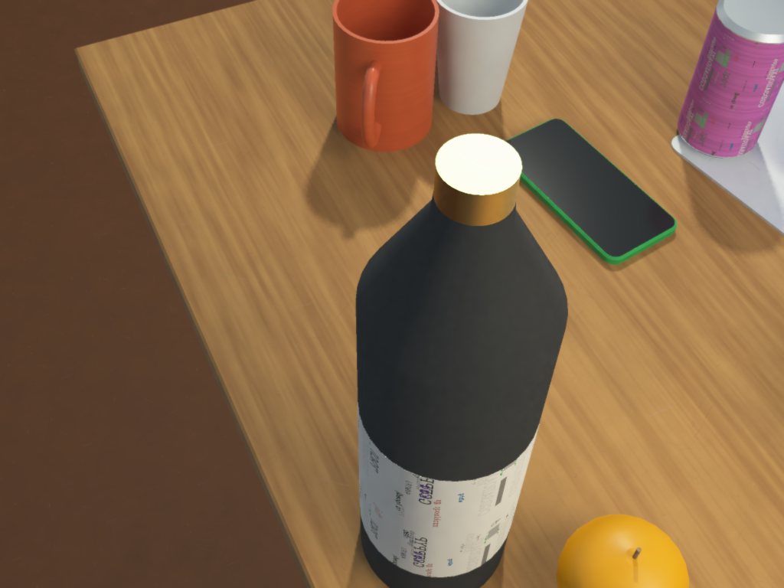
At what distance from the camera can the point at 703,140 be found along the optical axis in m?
0.765

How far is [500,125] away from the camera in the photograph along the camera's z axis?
0.799 m

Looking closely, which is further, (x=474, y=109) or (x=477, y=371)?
(x=474, y=109)

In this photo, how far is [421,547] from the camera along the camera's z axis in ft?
1.606

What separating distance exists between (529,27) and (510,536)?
502 mm

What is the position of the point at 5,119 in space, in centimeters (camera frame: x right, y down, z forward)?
(-88.0, -39.7, 216.1)

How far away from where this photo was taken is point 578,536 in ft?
1.716

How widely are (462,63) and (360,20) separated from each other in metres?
0.090

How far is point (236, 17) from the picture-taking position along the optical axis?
0.884 meters

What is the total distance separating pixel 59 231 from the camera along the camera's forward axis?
1.958 metres

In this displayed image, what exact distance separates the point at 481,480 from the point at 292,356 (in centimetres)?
25.1

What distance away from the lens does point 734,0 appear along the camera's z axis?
27.75 inches

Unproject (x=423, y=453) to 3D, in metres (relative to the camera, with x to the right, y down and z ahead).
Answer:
(0.014, 0.069, 0.411)

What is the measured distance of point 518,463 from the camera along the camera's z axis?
1.453 ft

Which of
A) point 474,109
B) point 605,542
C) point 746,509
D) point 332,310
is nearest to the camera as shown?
point 605,542

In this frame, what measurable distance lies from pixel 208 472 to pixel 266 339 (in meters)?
1.032

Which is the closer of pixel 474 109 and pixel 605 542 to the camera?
pixel 605 542
